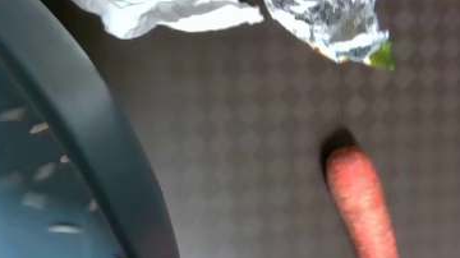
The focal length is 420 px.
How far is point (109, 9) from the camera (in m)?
0.221
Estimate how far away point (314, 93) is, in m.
0.258
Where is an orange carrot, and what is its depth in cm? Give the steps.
Location: (354, 183)
Opposite edges: (355, 246), (392, 234)
Size in the image = √((392 - 355)² + (246 - 234)²) = 39 px
Real size ≈ 2.3 cm
Distance from the camera = focal length × real size / size in the image = 420 × 2.3 / 39 = 24.8 cm
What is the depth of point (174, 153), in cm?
24.7
